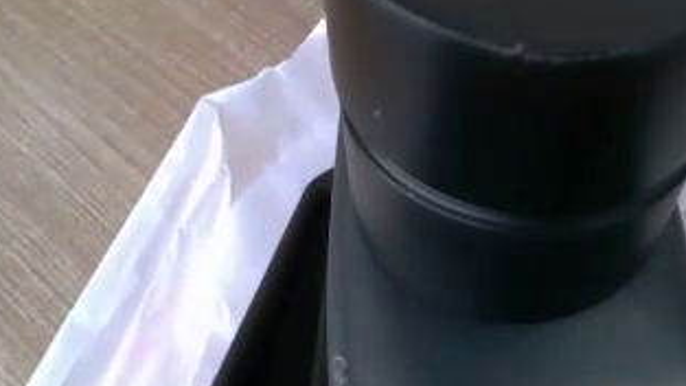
the spot at pixel (307, 150) distance from lens	201 millimetres
estimated 3D distance, the spot at pixel (77, 257) to the spot at pixel (213, 150)	78 millimetres
which farther the spot at pixel (619, 292) vs the spot at pixel (123, 145)	the spot at pixel (123, 145)
proximity winner the spot at pixel (474, 270) vs the spot at pixel (77, 257)	the spot at pixel (474, 270)
the spot at pixel (426, 55) vs the spot at pixel (213, 150) nearer	the spot at pixel (426, 55)
straight-line distance the spot at pixel (619, 292) to the spot at pixel (474, 270)	18 millimetres
estimated 3D distance, the spot at pixel (307, 150) to the spot at pixel (426, 55)	153 millimetres
